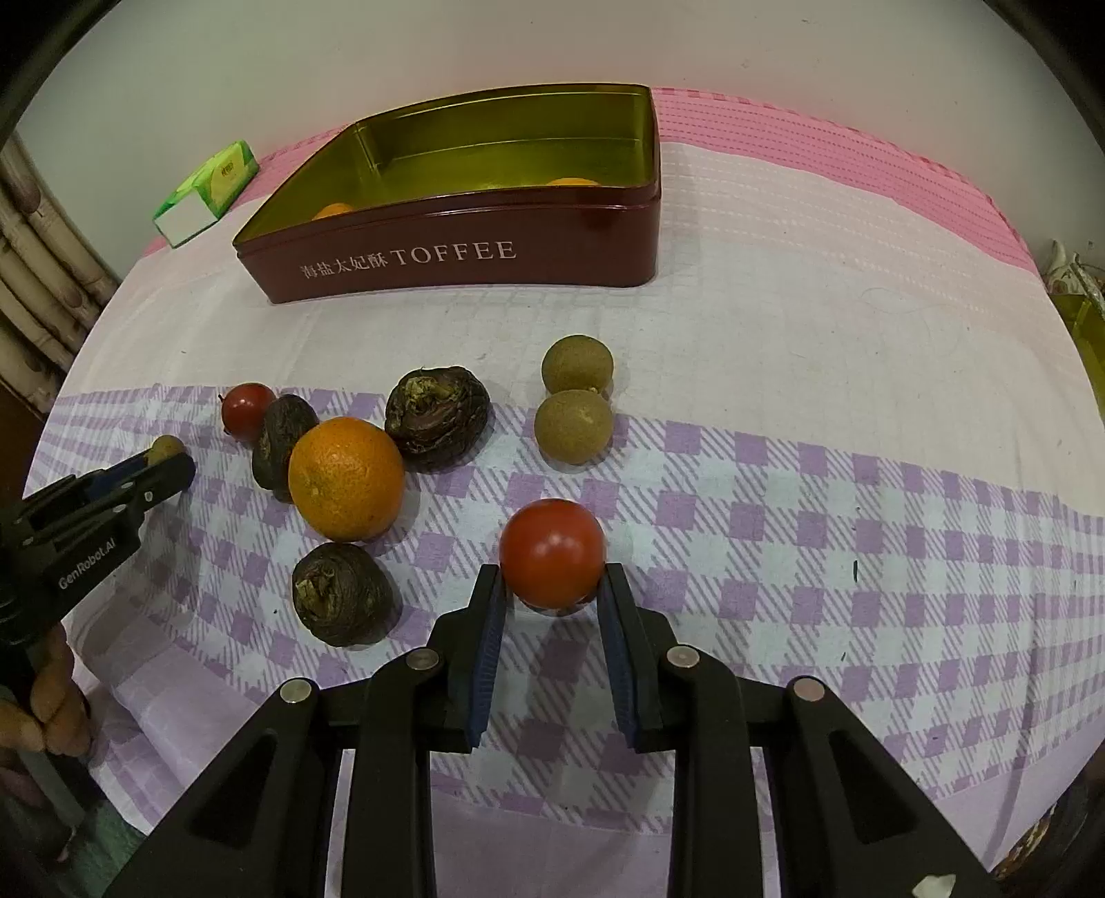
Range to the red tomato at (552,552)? Estimated at 10.9 centimetres.
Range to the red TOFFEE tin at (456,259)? Estimated at 17.5 centimetres.
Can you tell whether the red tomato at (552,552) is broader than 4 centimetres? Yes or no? No.
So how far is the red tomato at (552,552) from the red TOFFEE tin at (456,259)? 14.1 centimetres or so.
